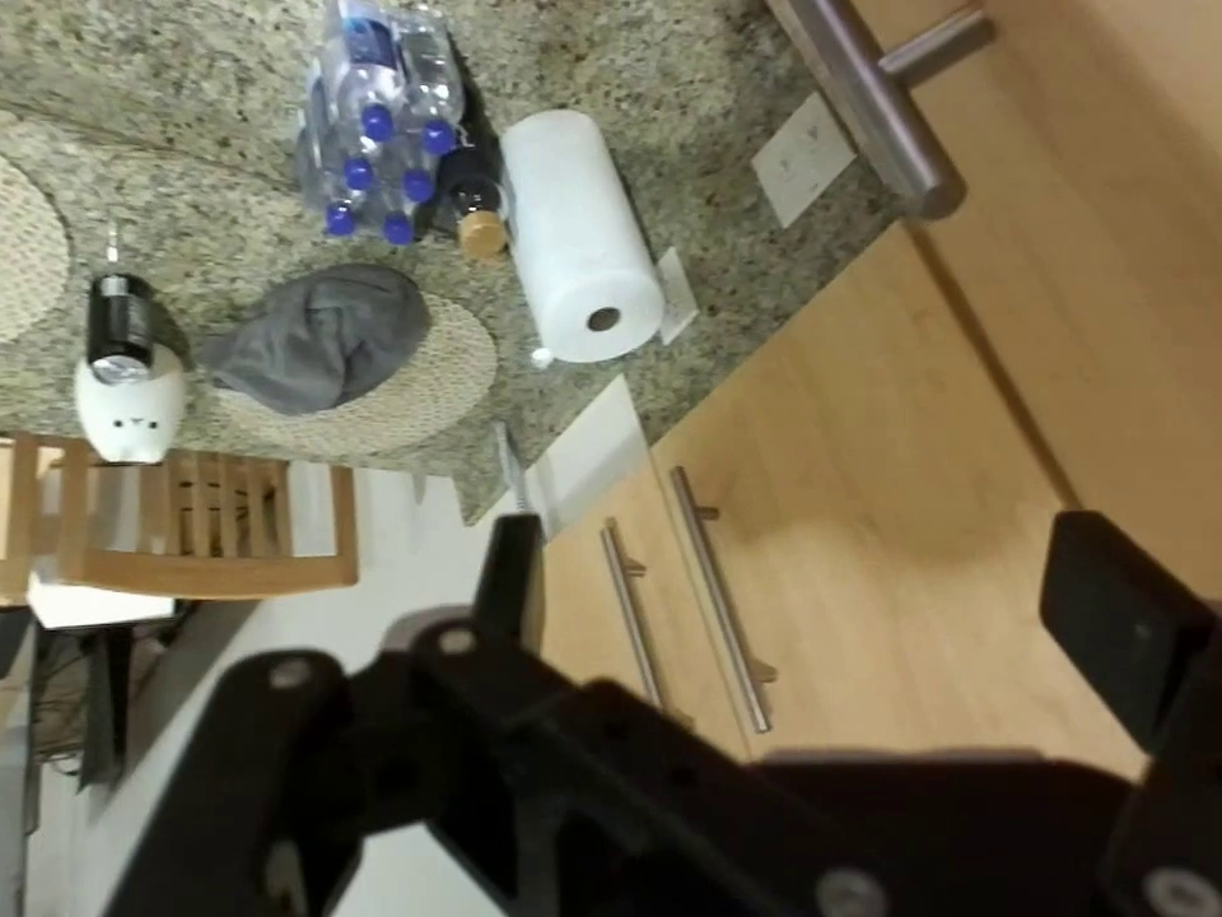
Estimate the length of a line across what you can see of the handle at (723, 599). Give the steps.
True span ≈ 21.1 cm
Opposite edges: (680, 466), (766, 732)
Span in pixels = √((766 − 680)² + (732 − 466)²) = 280 px
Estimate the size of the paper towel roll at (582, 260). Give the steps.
True span ≈ 31.8 cm
Opposite edges: (534, 115), (614, 355)
Span in pixels = √((614 − 534)² + (355 − 115)²) = 253 px
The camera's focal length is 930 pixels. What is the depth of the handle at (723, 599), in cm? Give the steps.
Distance = focal length × true span / span in pixels = 930 × 21.1 / 280 = 70.1 cm
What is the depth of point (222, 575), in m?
1.509
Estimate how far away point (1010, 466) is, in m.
0.519
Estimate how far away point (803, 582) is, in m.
0.620
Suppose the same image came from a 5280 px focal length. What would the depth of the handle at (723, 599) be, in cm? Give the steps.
Distance = focal length × true span / span in pixels = 5280 × 21.1 / 280 = 397.9 cm
